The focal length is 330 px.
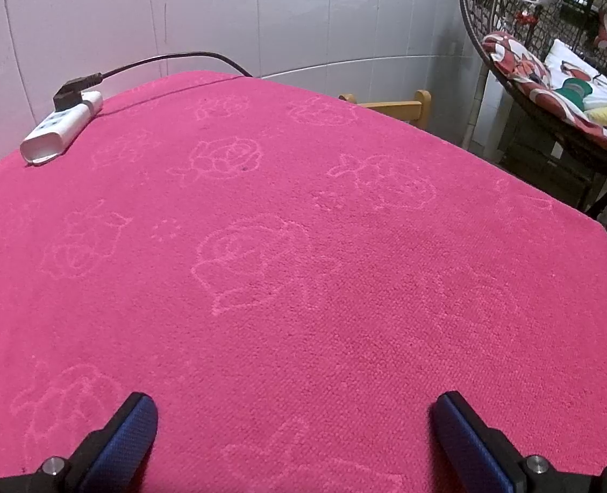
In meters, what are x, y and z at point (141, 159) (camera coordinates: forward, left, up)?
(0.232, 0.125, 0.072)

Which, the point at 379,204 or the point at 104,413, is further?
the point at 379,204

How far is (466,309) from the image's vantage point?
0.138 meters

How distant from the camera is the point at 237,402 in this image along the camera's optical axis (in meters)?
0.109

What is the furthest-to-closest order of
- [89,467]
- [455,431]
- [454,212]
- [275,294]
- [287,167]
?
[287,167] > [454,212] > [275,294] > [455,431] > [89,467]

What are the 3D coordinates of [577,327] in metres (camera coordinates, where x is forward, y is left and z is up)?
(0.129, -0.149, -0.036)

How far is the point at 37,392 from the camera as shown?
101mm

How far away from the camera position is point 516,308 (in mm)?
139

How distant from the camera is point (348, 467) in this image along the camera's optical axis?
0.093 meters

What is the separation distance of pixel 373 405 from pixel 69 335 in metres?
0.139

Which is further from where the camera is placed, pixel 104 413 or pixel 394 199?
pixel 394 199

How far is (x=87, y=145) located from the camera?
0.865 feet

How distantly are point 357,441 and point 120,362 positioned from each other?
100mm

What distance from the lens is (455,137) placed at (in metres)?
1.520

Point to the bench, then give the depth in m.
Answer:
(352, 311), 0.138 m

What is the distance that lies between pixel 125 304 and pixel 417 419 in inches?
5.37

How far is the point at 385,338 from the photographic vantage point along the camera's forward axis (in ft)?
0.423

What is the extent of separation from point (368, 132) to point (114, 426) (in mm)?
255
